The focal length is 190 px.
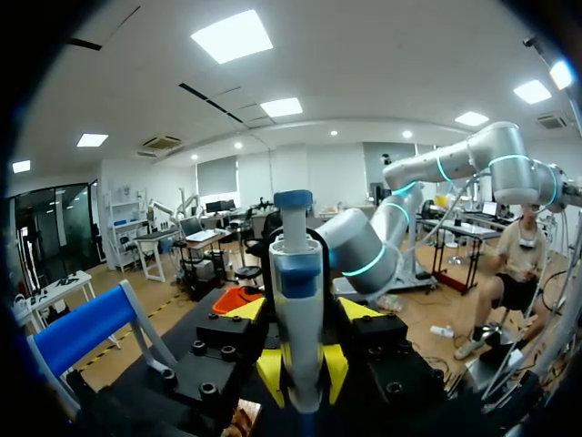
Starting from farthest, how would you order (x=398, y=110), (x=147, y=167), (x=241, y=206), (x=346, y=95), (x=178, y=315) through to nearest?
1. (x=241, y=206)
2. (x=147, y=167)
3. (x=398, y=110)
4. (x=346, y=95)
5. (x=178, y=315)

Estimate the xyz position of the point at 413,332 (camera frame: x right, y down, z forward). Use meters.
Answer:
(0.949, 0.883, 1.240)

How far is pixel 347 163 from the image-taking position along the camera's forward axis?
4999 mm

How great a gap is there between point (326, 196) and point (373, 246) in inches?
195.94

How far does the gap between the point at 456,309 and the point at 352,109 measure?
11.100 ft

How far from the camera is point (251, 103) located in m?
2.448

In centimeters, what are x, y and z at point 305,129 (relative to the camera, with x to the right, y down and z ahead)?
(10.4, -208.8, 375.1)

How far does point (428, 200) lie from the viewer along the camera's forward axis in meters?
4.126

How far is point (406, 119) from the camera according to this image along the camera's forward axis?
3037mm

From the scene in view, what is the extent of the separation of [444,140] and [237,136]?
5259mm

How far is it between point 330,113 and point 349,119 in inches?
16.72

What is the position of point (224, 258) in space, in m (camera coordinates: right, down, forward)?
(-1.224, 0.492, 2.916)

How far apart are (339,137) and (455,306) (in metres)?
4.318

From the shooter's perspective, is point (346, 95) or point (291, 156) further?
point (291, 156)

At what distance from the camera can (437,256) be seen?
9.102 ft

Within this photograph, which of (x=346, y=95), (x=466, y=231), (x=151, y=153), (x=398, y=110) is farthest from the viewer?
(x=151, y=153)

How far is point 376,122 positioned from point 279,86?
2.108 metres

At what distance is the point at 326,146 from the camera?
16.255ft

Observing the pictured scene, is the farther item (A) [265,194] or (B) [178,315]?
(A) [265,194]

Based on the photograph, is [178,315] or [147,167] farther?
[147,167]

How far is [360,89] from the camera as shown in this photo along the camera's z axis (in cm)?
213.5

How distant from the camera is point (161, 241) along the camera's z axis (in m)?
4.111

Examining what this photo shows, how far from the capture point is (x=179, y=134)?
9.704 ft
